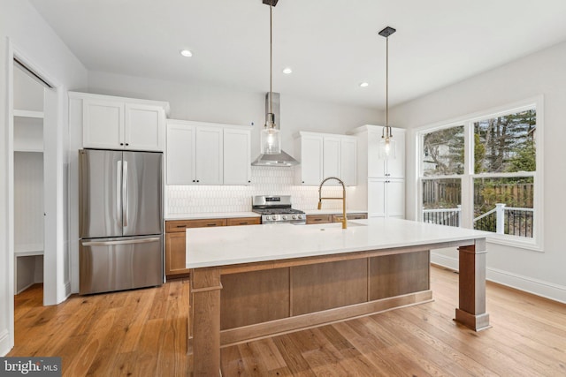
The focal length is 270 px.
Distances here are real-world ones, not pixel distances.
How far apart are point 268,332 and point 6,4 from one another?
332 centimetres

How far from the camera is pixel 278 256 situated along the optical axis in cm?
161

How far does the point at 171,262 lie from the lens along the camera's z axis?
142 inches

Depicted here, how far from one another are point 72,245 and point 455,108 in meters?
5.63

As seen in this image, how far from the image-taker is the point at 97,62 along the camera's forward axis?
3490 millimetres

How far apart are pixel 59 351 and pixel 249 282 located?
1542 mm

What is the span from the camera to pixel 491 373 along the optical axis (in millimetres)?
1797

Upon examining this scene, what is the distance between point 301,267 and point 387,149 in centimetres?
154

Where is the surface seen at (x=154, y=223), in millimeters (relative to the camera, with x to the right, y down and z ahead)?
(-1664, 457, 3434)

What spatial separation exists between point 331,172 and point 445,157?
189cm

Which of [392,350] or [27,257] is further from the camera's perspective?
[27,257]

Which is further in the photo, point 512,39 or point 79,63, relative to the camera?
point 79,63

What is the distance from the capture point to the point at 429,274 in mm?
2891

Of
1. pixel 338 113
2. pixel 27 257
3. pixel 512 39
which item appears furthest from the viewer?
pixel 338 113

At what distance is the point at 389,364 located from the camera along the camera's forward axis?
1903 mm

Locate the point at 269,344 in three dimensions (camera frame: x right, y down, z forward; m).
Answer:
(-0.11, 1.25, 2.12)

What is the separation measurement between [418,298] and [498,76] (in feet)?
10.3

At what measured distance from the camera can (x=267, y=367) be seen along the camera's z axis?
6.10ft

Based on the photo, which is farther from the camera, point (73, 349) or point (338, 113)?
point (338, 113)

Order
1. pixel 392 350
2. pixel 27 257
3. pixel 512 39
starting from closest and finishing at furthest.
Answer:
1. pixel 392 350
2. pixel 512 39
3. pixel 27 257

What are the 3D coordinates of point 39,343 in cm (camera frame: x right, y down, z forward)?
(-197, 126, 214)

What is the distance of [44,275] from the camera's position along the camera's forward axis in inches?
112

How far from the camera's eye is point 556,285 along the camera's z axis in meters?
2.98
